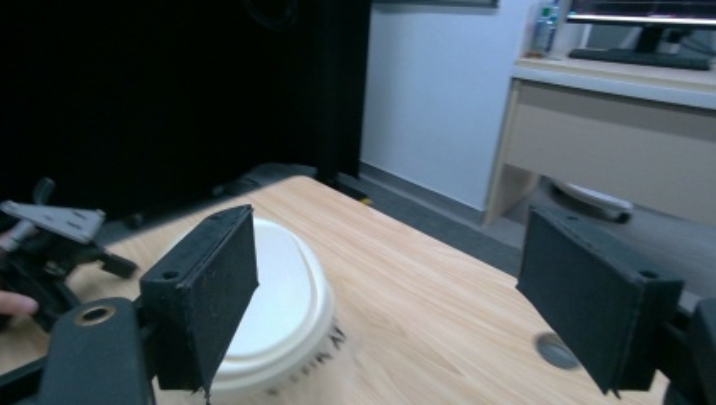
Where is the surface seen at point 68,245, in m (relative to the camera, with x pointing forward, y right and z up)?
(0.404, -0.320, -0.048)

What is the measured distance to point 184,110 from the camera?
1468 mm

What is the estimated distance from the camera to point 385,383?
0.36 metres

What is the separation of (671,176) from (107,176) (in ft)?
6.38

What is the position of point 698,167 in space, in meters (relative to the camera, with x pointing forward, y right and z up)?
(1.103, 1.032, 0.104)

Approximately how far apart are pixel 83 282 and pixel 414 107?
1.51 m

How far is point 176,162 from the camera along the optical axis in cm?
153.4

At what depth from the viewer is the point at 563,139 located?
134.8cm

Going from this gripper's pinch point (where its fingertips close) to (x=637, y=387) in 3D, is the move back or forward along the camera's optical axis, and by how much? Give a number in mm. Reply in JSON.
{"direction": "back", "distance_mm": 43}

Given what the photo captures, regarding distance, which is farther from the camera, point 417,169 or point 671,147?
point 417,169

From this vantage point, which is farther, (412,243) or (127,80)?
(127,80)

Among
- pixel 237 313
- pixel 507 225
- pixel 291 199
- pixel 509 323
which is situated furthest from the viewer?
pixel 507 225

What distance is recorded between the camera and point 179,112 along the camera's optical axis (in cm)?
145.6

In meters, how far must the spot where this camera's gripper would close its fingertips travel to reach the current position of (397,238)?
0.48

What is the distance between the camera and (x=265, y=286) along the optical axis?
24.4cm

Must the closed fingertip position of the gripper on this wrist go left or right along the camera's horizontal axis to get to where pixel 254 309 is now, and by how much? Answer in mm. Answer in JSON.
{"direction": "left", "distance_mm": 75}

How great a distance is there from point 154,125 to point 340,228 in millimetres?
1156

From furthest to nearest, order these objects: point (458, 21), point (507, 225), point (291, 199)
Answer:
point (507, 225)
point (458, 21)
point (291, 199)

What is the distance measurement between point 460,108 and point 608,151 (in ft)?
1.89

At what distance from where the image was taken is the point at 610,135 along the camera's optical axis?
1.24m

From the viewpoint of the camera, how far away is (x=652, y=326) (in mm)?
65

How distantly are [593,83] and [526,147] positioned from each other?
33.3 centimetres

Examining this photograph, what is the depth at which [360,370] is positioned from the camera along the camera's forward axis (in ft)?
1.24

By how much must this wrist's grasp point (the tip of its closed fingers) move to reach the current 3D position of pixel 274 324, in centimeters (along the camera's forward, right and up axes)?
(12.1, -6.2, -7.2)

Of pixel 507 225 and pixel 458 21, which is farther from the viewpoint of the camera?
pixel 507 225

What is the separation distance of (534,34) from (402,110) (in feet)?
2.12

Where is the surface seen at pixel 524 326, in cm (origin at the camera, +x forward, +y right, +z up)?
(43.0, 19.7, -14.7)
